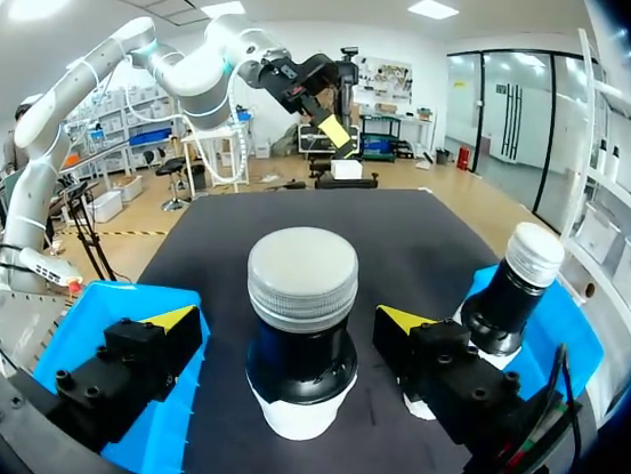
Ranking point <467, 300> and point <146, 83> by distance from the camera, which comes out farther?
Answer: Point <146, 83>.
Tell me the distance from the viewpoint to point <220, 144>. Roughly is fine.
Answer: Around 2.9 m.
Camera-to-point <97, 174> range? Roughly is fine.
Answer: Around 3.2 m.
